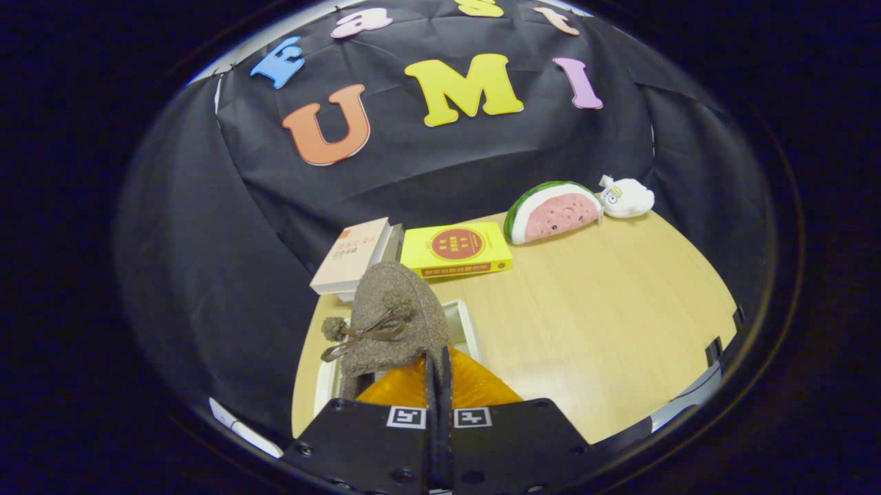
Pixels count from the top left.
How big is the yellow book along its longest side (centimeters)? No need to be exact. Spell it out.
twenty-six centimetres
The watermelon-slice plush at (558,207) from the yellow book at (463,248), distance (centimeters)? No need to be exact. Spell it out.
twenty-eight centimetres
